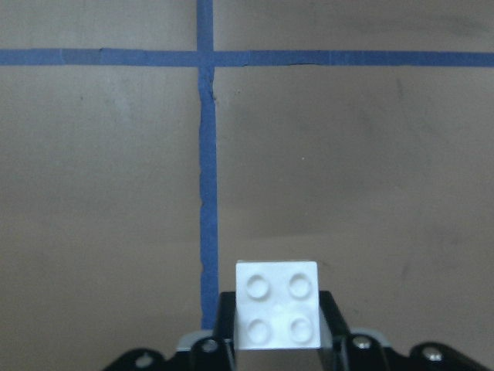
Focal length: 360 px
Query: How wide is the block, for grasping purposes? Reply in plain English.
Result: Measured across, the block comes to 32 millimetres.
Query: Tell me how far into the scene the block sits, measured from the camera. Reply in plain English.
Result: The block lies at roughly 138 millimetres from the camera.
